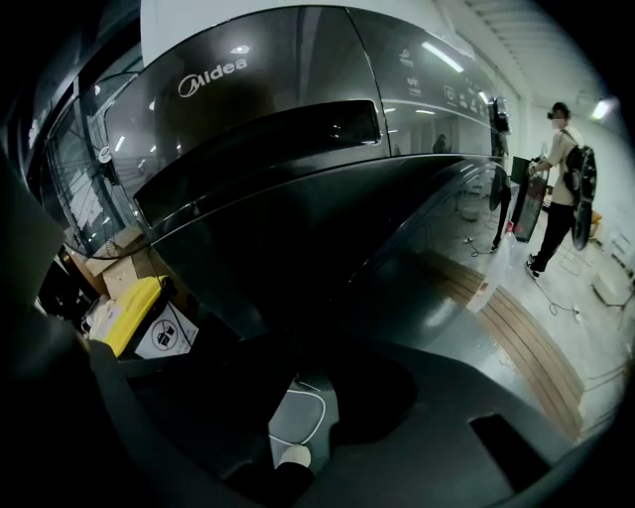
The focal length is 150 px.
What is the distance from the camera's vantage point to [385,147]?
79 mm

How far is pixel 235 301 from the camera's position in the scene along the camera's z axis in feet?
0.419

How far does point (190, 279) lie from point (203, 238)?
4.7 centimetres

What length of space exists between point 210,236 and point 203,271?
1.38 inches

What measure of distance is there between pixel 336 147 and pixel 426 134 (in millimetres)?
74

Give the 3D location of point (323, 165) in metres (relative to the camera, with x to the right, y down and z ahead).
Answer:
(0.005, -0.054, 0.080)

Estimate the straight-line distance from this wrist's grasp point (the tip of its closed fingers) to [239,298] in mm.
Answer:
67

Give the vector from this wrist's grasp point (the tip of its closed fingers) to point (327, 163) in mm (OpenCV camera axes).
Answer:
(14, -108, -27)

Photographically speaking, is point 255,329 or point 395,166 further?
point 255,329

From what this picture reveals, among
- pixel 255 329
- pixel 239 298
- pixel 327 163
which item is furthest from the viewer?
pixel 255 329

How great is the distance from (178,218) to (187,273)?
4.9 cm

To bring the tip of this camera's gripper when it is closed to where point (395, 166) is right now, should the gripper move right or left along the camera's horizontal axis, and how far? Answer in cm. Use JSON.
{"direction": "right", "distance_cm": 6.1}

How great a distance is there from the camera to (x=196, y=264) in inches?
3.95

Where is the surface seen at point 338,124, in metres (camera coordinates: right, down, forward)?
(0.014, -0.077, 0.070)

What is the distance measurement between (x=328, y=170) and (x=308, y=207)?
0.026 m

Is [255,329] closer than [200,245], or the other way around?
[200,245]

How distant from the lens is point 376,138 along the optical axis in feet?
0.248

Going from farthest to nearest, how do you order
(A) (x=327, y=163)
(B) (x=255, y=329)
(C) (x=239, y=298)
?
(B) (x=255, y=329), (C) (x=239, y=298), (A) (x=327, y=163)

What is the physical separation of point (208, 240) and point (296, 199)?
0.068m

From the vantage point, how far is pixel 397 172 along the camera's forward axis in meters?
0.087

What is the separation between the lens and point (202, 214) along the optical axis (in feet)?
0.270

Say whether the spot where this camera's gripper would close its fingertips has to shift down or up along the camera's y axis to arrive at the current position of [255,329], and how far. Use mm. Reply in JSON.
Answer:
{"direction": "down", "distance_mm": 33}

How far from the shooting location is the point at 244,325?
0.496 ft

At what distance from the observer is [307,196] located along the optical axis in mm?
88

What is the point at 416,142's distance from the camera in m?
0.079

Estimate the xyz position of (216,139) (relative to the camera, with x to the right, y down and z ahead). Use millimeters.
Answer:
(-56, -67, 63)

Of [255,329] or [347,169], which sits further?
[255,329]
